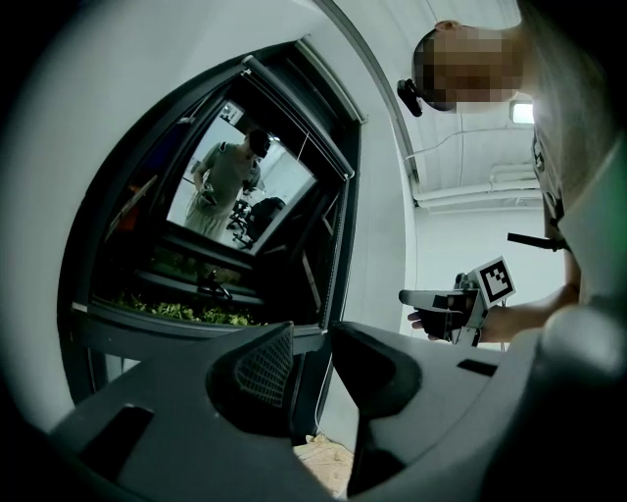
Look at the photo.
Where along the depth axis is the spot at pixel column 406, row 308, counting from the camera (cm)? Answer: 49.4
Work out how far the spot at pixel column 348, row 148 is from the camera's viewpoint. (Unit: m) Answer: 0.923
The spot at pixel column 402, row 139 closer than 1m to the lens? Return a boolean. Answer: False
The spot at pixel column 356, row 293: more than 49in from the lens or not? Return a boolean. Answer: False
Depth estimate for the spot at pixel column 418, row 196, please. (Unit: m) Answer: 1.600
